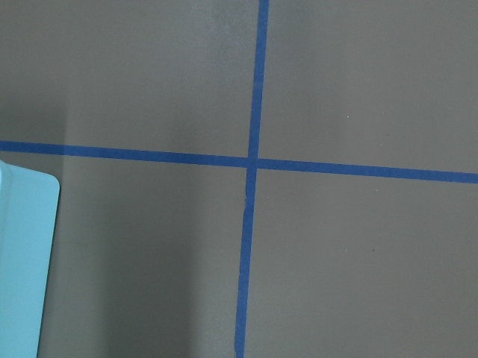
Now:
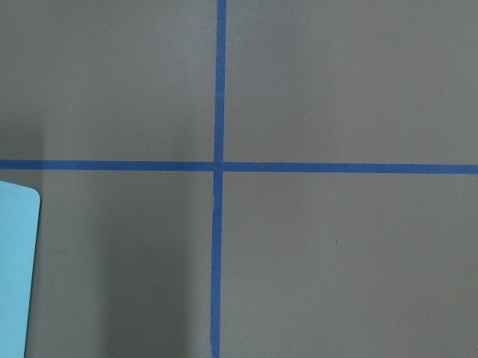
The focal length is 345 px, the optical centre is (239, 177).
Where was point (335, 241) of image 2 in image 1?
[372, 249]
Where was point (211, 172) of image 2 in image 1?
[244, 169]
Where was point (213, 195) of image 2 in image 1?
[245, 193]
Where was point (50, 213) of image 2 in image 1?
[69, 203]
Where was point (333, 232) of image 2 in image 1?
[370, 240]
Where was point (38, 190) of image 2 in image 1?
[58, 177]
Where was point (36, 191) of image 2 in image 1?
[55, 178]
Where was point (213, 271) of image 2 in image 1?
[241, 273]
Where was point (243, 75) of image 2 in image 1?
[284, 65]
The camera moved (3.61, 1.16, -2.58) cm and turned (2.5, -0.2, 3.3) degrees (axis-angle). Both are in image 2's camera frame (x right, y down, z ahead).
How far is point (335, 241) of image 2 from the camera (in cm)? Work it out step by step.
In image 1: (372, 249)
Lens distortion: small
Without the rotation = (372, 249) rotated by (-2.5, 0.2, -3.3) degrees = (379, 257)
Shift in x = 379 − 335 = 44 px
Pixels from centre = 379 − 239 = 140 px
Depth = (focal length × move right − pixels from centre × move ahead) / shift = (345 × 3.61 − 140 × (-2.58)) / 44 = (1245.45 − (-361.2)) / 44 = 1606.65 / 44 = 36.5 cm
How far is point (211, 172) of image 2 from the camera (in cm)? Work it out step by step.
In image 1: (244, 169)
Lens distortion: small
Without the rotation = (244, 169) rotated by (-2.5, 0.2, -3.3) degrees = (245, 184)
Shift in x = 245 − 211 = 34 px
Pixels from centre = 245 − 239 = 6 px
Depth = (focal length × move right − pixels from centre × move ahead) / shift = (345 × 3.61 − 6 × (-2.58)) / 34 = (1245.45 − (-15.48)) / 34 = 1260.93 / 34 = 37.1 cm
